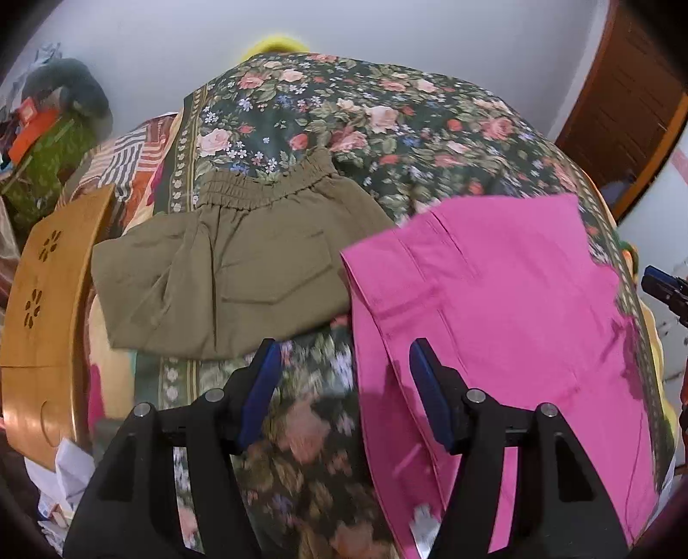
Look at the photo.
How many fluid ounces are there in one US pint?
16 fluid ounces

What is the distance between the floral bedspread at 387,125 and the pink pants at 508,301, measured point to point? Give it in millimeters. Answer in a sentence.
The vector from the floral bedspread at 387,125 to the pink pants at 508,301 has a length of 317 mm.

am i right that the pink pants at 508,301 is further from camera than pixel 173,91
No.

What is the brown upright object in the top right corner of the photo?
Door

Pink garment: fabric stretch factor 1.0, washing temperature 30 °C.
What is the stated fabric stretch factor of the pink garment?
1.0

Identify the one closer to the camera: pixel 348,190 or pixel 323,82. Answer in a sentence.
Between pixel 348,190 and pixel 323,82, the one more in the foreground is pixel 348,190.

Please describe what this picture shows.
The picture shows an olive garment and a bright pink garment lying on a dark floral cover, with two black gripper jaws with blue tips in the foreground.

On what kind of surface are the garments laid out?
A bed with a patterned cover

